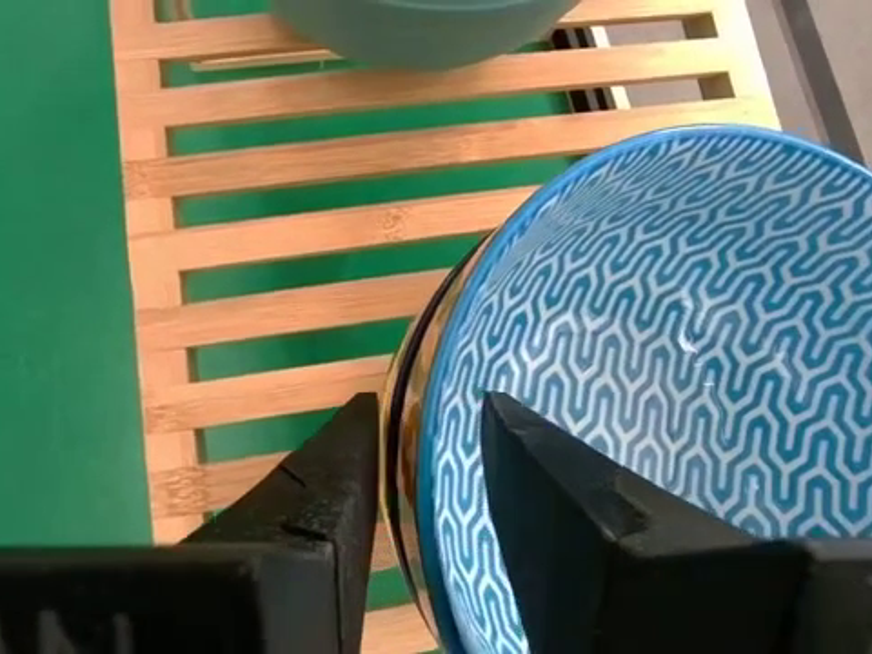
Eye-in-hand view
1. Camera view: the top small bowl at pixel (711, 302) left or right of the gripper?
right
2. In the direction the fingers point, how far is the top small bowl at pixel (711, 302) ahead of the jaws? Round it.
5 cm
